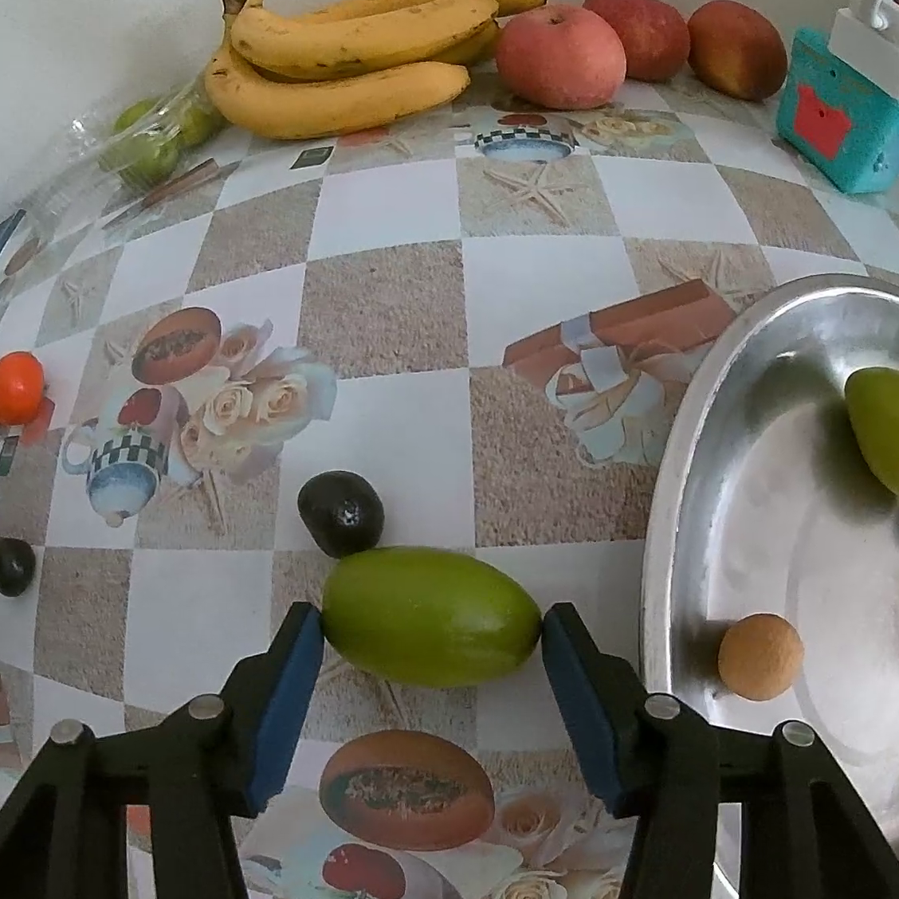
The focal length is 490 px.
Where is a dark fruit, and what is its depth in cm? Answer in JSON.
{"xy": [339, 506], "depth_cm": 13.4}
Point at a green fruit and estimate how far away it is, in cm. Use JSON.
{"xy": [432, 618], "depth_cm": 11.1}
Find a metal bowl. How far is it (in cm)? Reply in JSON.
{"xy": [769, 506], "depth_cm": 12.9}
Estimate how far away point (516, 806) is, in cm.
11.8
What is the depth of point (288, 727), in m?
0.081
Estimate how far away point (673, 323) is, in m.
0.155
